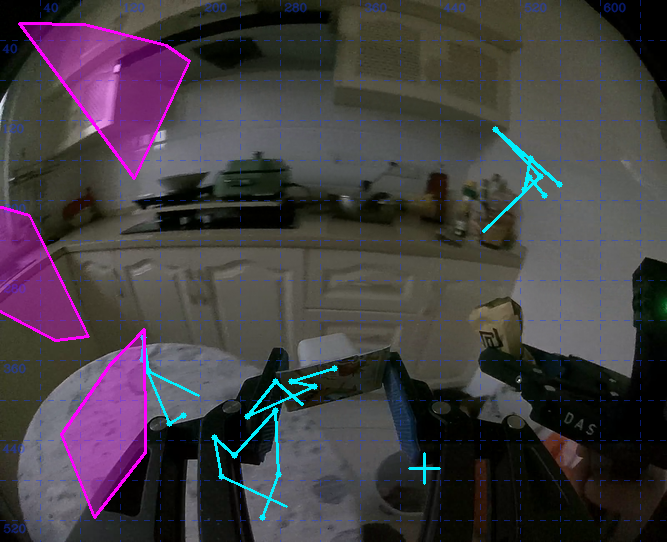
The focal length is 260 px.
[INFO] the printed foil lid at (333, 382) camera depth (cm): 11.0
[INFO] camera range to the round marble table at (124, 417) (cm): 25.0
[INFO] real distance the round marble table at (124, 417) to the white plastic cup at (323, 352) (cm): 34.7
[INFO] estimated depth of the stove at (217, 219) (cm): 87.3
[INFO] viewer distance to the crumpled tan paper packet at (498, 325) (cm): 15.6
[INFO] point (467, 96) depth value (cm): 75.5
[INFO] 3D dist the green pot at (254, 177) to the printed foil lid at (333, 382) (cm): 83.9
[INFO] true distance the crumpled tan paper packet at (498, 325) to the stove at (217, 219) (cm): 93.8
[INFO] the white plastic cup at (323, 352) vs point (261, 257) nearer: white plastic cup at (323, 352)
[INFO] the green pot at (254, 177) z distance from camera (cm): 79.3
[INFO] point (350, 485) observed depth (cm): 22.2
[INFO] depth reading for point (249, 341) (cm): 97.2
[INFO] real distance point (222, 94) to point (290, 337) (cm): 127.7
